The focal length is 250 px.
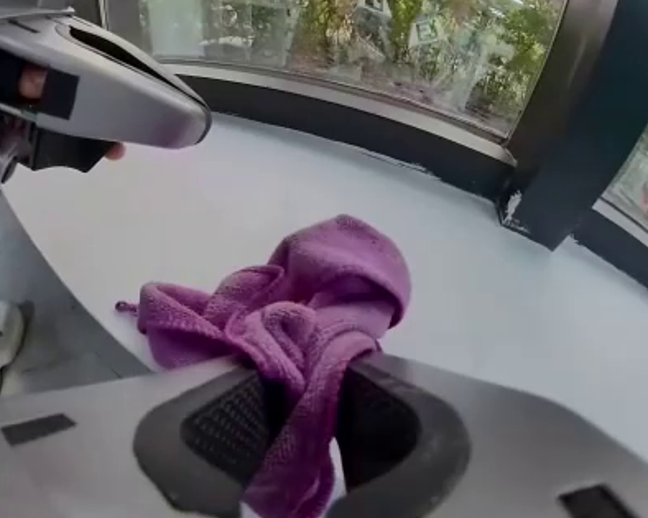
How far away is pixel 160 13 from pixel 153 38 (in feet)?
0.20

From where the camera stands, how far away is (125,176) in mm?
212

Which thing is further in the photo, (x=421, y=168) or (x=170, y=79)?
(x=421, y=168)

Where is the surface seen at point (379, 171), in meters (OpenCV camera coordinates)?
(0.062, -0.095, 0.260)

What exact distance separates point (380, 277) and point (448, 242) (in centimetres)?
12.8

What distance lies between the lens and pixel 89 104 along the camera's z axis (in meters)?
0.06

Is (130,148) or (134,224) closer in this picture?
(134,224)

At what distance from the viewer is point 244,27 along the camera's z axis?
28.6 cm

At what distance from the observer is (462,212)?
0.24 meters

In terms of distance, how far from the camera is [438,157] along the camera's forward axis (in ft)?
0.83

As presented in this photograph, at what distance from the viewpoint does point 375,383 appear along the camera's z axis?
7.7cm

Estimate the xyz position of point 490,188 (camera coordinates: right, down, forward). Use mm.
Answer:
(194, -75, 251)

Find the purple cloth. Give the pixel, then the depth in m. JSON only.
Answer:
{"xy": [311, 288], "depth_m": 0.117}

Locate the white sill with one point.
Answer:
(541, 288)

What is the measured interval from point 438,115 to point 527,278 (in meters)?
0.22

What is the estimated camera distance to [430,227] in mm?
219

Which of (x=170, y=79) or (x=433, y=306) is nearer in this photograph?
(x=170, y=79)

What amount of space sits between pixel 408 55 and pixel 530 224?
25.3 centimetres

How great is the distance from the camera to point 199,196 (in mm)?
207

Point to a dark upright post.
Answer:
[615,25]
